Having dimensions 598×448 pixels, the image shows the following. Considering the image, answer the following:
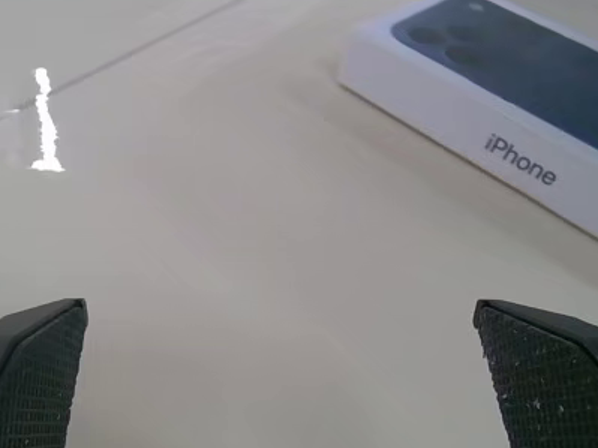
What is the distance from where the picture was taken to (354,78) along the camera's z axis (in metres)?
0.282

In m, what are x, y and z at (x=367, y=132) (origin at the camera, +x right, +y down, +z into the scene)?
(0.029, -0.039, 0.267)

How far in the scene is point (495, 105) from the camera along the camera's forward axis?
0.250 m

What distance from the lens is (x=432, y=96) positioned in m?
0.263

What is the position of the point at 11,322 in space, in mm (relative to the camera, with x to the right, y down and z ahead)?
(-41, 14, 79)

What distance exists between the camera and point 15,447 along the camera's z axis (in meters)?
0.065

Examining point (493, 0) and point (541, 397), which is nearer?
point (541, 397)

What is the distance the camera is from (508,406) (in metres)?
0.096

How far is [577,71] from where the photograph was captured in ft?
0.928

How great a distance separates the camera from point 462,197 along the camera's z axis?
0.247 m

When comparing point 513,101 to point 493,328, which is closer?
point 493,328

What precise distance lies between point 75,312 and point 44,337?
1.6cm

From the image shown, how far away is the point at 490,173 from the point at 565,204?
1.24 inches

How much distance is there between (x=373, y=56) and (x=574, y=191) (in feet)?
0.329

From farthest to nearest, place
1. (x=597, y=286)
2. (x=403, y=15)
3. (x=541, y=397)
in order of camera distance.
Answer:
(x=403, y=15), (x=597, y=286), (x=541, y=397)

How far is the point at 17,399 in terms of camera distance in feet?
0.219

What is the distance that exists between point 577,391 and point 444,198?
171 mm

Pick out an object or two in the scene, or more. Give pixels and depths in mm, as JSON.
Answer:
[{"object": "box", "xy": [543, 131], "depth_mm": 243}]
